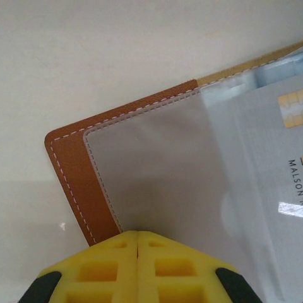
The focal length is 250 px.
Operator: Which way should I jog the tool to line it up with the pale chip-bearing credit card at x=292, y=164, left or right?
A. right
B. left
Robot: A
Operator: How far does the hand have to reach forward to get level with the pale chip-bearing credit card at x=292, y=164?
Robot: 1 cm
